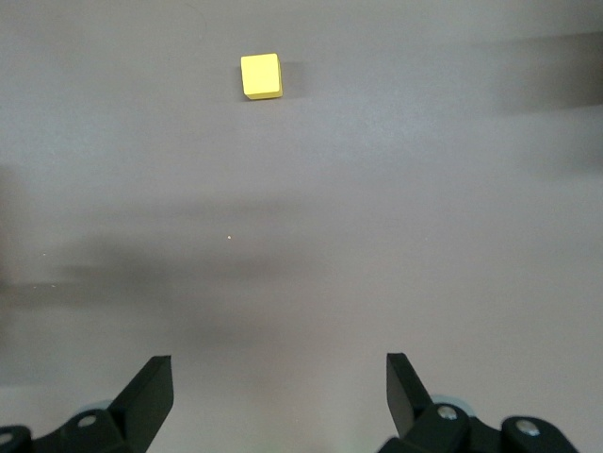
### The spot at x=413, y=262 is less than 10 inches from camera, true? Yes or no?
No.

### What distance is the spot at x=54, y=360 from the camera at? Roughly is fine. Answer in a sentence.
The spot at x=54, y=360 appears at a camera distance of 64 centimeters.

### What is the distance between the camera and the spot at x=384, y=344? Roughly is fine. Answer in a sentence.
The camera sees the spot at x=384, y=344 at a depth of 61 centimeters.

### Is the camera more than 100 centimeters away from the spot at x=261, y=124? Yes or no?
No.

